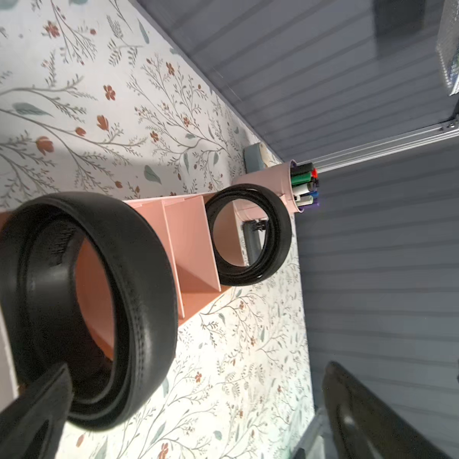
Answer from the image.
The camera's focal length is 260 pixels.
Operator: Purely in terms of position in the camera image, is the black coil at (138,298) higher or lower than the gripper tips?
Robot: Higher
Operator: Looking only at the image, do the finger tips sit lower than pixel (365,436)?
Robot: No
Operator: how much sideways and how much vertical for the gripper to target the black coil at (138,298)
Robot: Left: 2.5 cm; up: 1.2 cm
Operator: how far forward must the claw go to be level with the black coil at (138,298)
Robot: About 2.5 cm
